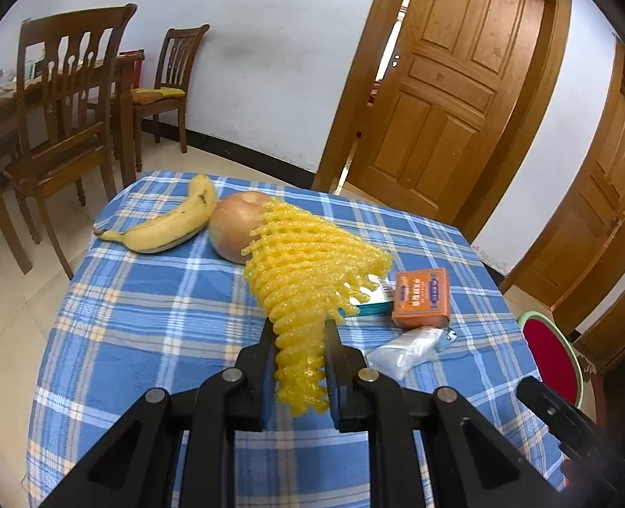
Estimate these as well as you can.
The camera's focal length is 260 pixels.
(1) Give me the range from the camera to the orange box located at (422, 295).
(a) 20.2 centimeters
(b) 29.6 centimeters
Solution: a
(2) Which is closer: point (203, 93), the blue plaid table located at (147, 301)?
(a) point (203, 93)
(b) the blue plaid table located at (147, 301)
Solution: b
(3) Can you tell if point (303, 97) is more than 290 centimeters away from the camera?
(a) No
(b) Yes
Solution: a
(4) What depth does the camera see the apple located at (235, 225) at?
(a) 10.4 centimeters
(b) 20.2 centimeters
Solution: b
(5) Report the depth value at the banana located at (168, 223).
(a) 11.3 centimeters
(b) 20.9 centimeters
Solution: b
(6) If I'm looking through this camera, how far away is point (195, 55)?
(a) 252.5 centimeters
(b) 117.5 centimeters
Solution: b
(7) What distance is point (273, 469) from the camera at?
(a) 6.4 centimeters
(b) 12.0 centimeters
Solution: b
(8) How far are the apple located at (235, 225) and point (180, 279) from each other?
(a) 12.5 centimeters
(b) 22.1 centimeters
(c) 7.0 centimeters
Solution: c
